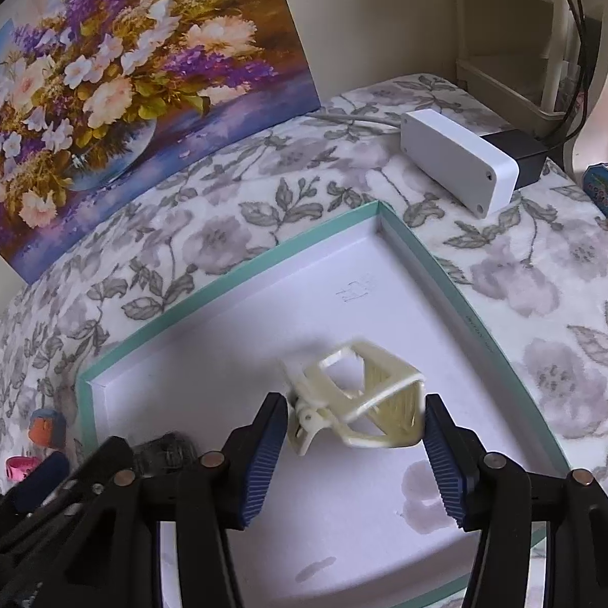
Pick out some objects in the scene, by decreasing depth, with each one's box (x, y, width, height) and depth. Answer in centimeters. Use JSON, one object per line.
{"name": "black plastic object", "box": [482, 129, 66, 61], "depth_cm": 20.2}
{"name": "white power adapter", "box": [400, 109, 119, 109], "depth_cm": 19.5}
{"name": "black plastic object", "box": [134, 432, 63, 45], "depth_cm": 16.1}

